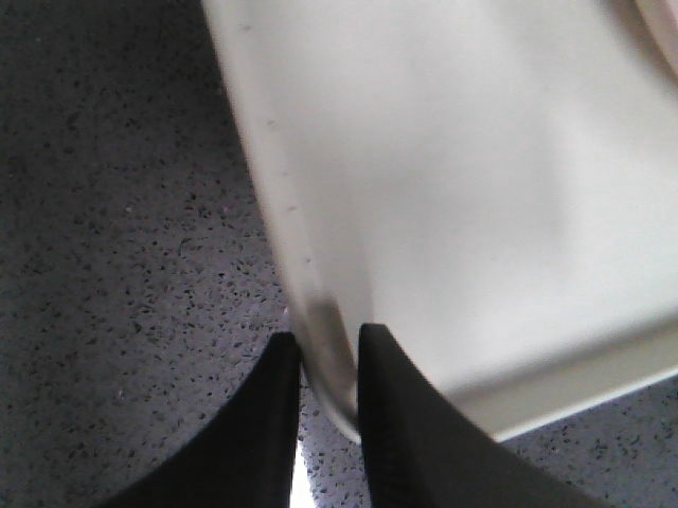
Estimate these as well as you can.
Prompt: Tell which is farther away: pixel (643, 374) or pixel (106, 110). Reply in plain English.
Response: I'd go with pixel (106, 110).

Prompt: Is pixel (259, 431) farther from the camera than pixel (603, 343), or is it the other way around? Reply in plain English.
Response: That would be pixel (603, 343).

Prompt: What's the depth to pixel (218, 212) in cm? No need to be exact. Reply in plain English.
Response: Roughly 21 cm from the viewpoint.

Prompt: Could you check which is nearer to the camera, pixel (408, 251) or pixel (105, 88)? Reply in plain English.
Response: The nearer one is pixel (408, 251).

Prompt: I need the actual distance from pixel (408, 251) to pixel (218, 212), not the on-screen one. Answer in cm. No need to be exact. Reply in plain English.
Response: Best guess: 9 cm.

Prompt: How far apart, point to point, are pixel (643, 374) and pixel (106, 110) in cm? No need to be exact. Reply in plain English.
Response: Roughly 20 cm.

